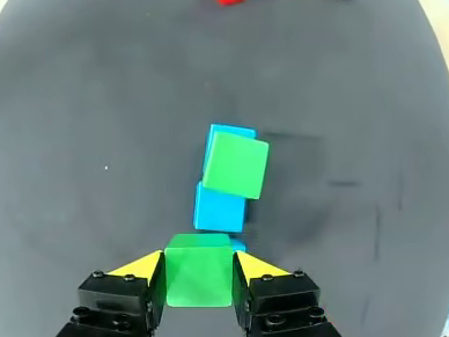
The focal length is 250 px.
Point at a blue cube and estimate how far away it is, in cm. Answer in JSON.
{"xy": [219, 211], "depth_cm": 14.8}
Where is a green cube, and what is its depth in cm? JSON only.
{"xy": [237, 161], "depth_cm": 12.3}
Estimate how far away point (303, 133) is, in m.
0.188
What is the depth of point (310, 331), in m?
0.052
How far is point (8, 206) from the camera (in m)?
0.167
